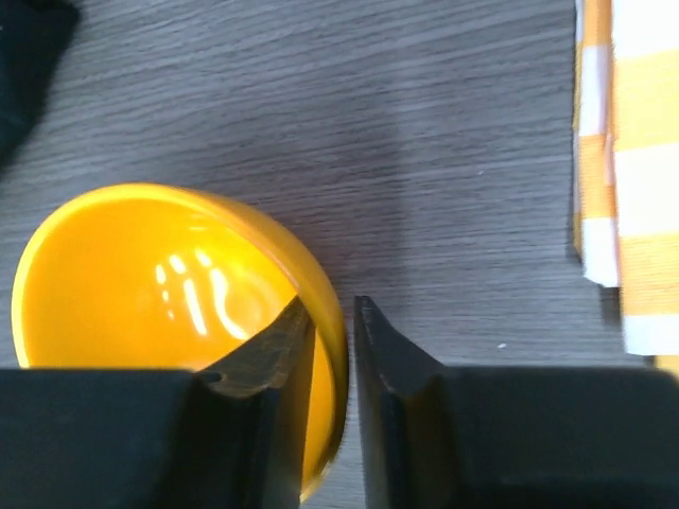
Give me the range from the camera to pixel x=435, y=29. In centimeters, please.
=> 13.2
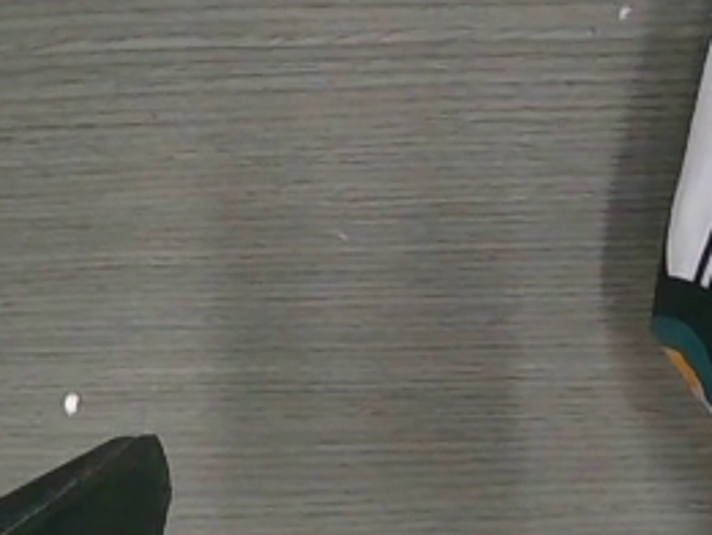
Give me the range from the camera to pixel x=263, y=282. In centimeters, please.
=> 27.8
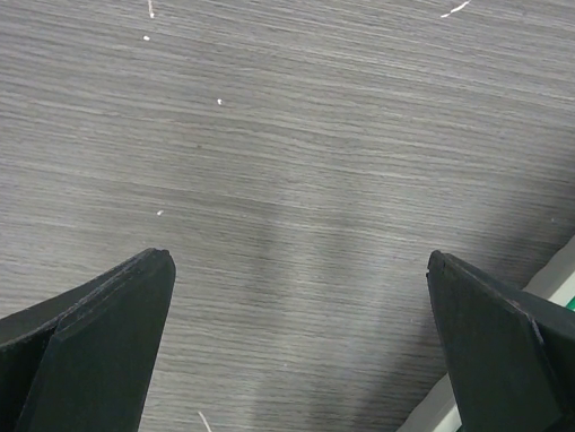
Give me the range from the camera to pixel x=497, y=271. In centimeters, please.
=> 26.6
